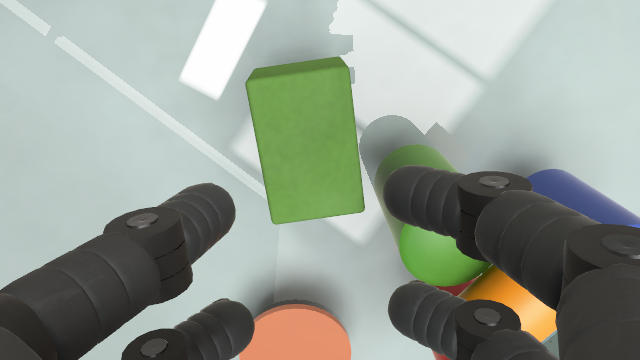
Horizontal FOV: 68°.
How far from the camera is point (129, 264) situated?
0.091 m

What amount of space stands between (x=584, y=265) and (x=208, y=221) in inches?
3.10

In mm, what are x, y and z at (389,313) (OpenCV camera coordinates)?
(20, 39, 138)

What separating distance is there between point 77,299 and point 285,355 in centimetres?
32.3

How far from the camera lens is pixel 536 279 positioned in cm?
8.5

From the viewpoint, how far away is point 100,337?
3.45 inches

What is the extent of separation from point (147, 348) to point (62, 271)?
1.69 inches

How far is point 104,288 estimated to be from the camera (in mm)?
86

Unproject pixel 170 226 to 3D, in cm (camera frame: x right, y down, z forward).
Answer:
(-3.1, 1.0, 9.9)

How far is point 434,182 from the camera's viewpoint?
0.115m

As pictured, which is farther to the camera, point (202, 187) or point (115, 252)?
point (202, 187)

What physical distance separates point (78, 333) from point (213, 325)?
0.051 metres

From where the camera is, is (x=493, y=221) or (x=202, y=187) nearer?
(x=493, y=221)

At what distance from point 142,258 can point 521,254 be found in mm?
73

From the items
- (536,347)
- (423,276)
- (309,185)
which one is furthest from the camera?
(309,185)

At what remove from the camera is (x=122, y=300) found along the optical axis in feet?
0.290

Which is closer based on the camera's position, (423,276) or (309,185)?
(423,276)

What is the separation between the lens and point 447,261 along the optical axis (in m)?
0.256

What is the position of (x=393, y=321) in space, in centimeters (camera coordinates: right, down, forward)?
(2.1, 4.1, 13.6)

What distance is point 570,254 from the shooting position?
77mm

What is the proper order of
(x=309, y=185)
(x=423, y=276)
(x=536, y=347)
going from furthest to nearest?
(x=309, y=185)
(x=423, y=276)
(x=536, y=347)

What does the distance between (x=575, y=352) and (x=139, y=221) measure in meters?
0.084

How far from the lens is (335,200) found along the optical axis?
0.942 feet
